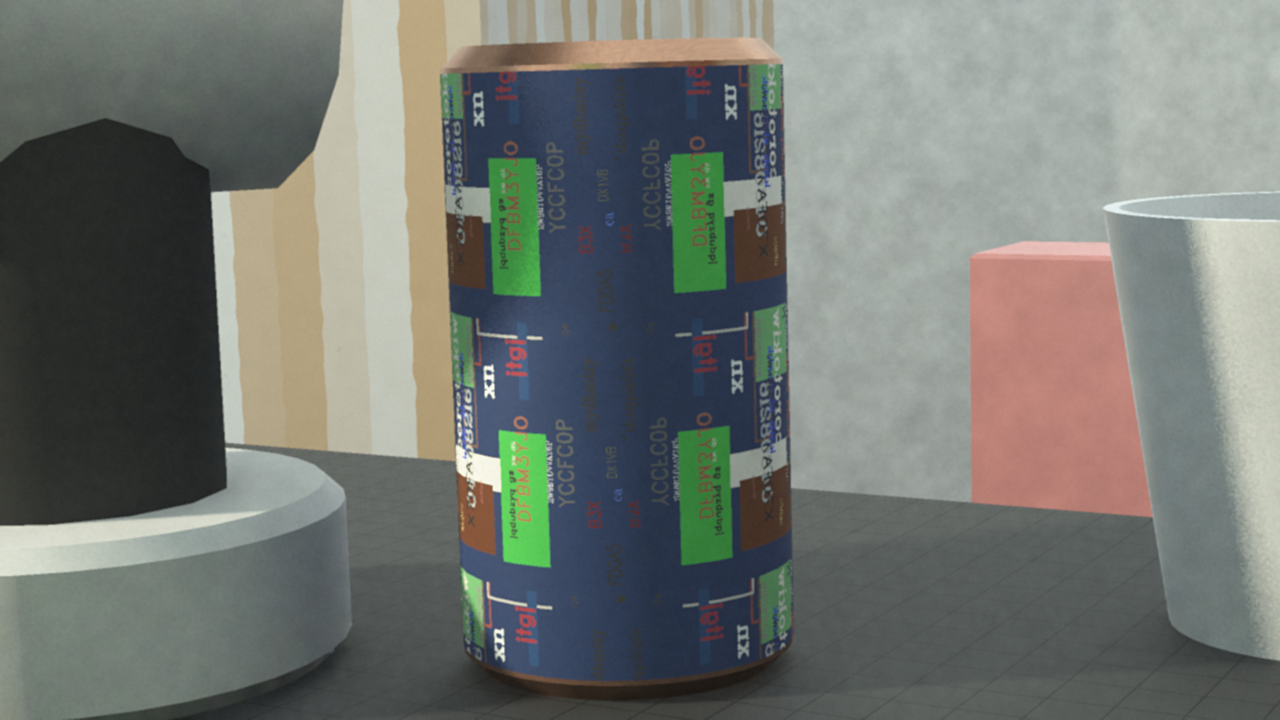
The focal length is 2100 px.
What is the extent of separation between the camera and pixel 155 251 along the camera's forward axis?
401mm

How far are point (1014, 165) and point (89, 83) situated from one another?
333.0cm

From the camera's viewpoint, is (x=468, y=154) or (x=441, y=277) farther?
(x=441, y=277)

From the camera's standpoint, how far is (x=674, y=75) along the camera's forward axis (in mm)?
374

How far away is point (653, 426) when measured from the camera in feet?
1.251

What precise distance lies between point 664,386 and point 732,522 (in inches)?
1.18

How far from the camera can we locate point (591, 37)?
73.63 inches

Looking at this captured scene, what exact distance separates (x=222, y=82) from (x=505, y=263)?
6.7cm

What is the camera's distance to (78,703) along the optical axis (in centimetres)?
37.7

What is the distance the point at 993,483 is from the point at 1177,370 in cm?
148.8

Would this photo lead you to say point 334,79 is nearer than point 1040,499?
Yes

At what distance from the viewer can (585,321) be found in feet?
1.242

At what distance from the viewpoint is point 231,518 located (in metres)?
0.396

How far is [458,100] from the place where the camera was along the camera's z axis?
38.9cm

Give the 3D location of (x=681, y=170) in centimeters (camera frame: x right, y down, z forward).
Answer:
(0.7, -3.4, 37.7)

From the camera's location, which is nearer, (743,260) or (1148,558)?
(743,260)

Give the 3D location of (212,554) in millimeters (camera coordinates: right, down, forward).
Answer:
(-79, 36, 386)
